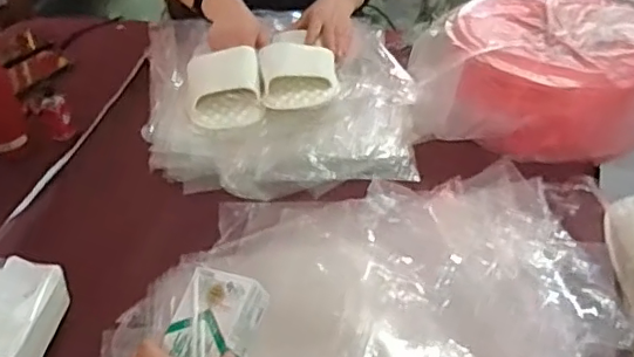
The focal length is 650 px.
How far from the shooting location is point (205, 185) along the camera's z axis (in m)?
0.813

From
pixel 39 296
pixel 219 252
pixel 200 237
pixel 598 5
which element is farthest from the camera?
pixel 598 5

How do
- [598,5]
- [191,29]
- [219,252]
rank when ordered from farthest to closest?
[191,29] > [598,5] > [219,252]

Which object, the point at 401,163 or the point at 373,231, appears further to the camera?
the point at 401,163

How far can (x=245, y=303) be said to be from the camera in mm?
563

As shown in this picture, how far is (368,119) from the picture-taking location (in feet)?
2.854

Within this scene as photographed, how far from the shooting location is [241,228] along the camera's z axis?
0.751 meters

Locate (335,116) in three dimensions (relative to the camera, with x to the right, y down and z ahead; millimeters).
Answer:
(24, -82, 879)

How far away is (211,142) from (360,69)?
259mm

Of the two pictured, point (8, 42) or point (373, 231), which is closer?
point (373, 231)

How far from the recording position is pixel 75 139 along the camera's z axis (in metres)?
0.894

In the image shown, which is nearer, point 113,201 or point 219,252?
point 219,252

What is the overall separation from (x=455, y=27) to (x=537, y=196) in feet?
0.935

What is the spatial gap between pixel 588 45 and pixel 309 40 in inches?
16.18

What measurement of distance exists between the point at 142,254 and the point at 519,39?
543 mm

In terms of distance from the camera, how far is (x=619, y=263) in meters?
0.689

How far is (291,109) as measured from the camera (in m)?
0.885

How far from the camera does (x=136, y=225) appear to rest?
0.787 meters

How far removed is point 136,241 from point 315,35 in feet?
1.479

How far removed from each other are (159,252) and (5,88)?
0.316 meters

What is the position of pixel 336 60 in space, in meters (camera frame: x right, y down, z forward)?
(0.029, -0.177, 0.999)

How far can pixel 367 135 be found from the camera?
2.808 feet

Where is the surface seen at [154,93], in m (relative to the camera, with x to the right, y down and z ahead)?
(-0.237, -0.123, 0.955)
